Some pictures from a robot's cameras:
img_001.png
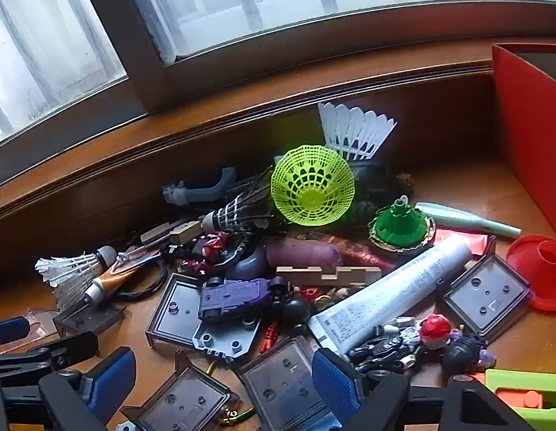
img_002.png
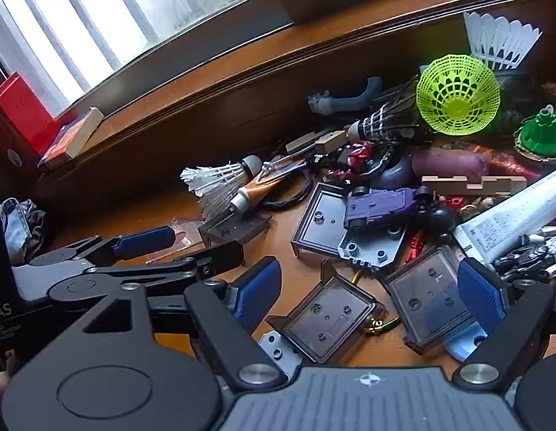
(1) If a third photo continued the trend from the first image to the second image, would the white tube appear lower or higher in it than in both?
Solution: Higher
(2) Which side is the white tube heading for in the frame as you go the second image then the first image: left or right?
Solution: Left
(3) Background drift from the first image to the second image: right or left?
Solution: Right
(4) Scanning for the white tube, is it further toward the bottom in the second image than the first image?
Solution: No
